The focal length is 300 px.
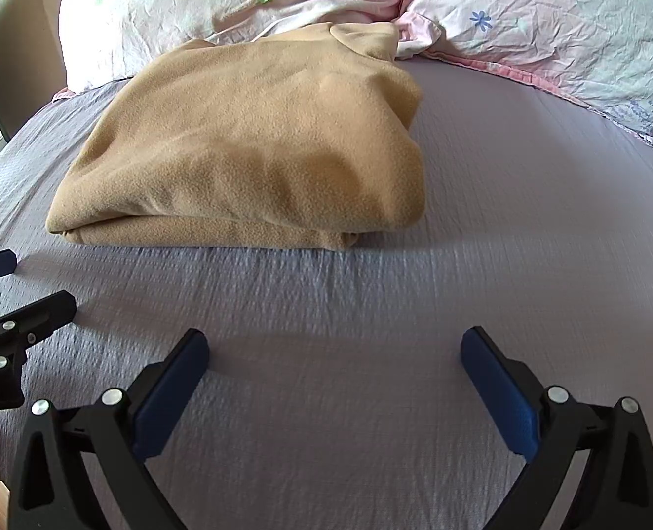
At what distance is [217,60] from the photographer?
0.162 meters

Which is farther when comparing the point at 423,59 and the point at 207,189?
the point at 423,59

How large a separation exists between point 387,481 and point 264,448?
0.044 metres

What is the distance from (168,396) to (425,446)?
0.087m

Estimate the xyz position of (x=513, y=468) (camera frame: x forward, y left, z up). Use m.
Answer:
(0.079, -0.069, -0.079)

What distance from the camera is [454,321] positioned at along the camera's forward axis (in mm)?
115

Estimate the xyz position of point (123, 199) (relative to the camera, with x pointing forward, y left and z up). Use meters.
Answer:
(0.110, 0.090, 0.027)

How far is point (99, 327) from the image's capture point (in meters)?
0.113

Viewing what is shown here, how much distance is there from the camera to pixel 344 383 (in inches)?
4.09

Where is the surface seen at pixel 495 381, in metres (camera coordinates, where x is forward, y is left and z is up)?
(0.081, -0.053, -0.038)

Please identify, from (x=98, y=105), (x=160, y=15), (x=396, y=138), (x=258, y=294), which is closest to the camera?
(x=396, y=138)

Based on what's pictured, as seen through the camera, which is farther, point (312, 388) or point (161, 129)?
point (161, 129)

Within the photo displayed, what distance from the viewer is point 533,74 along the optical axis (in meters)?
0.255

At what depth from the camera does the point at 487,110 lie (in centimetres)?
21.7

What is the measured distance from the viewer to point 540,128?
0.207 m

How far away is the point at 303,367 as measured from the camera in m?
0.107

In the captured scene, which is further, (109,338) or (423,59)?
(423,59)

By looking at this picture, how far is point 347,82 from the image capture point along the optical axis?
11.5 cm

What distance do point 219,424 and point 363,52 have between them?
19.9 cm

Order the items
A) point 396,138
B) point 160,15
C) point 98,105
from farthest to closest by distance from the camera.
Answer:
point 98,105
point 160,15
point 396,138

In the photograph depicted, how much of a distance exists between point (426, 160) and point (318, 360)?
0.132 metres

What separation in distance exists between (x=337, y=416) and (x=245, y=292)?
0.063 meters

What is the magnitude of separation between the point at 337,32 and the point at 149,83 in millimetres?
143
